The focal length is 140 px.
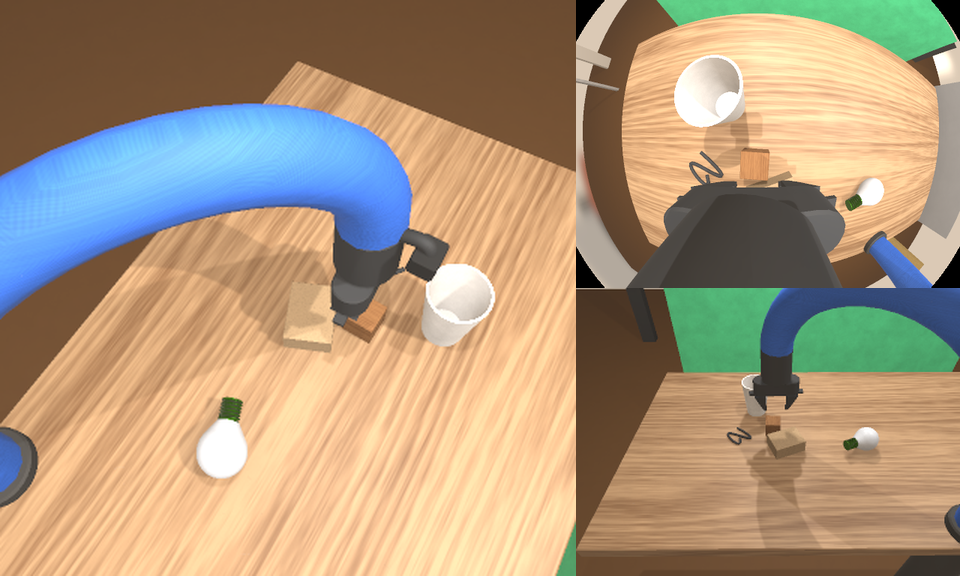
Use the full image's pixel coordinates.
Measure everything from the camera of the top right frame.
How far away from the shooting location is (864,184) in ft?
0.677

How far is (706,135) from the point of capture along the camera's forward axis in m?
0.215

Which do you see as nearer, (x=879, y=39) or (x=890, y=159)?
(x=890, y=159)

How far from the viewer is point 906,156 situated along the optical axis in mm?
236

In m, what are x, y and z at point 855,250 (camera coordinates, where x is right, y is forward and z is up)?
(0.265, 0.259, -0.322)

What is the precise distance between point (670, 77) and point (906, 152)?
1.994 ft

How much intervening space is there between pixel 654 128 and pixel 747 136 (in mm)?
201

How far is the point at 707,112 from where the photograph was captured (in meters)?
0.175

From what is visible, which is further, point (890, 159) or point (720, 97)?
point (890, 159)

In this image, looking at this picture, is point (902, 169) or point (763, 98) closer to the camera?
point (763, 98)

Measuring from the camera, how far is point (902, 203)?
0.252 meters

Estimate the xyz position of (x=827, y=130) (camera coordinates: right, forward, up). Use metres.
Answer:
(0.103, 0.221, 0.024)

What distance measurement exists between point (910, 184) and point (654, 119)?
0.724 meters

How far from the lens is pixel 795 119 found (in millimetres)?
218

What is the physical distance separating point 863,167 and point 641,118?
494mm

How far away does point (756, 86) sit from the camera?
21.0 centimetres

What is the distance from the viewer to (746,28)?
0.646 feet

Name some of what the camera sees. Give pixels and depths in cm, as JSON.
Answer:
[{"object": "cup", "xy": [710, 91], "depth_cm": 17.5}, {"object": "cube", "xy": [755, 163], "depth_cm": 18.2}, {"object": "bulb", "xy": [866, 194], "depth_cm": 19.1}]
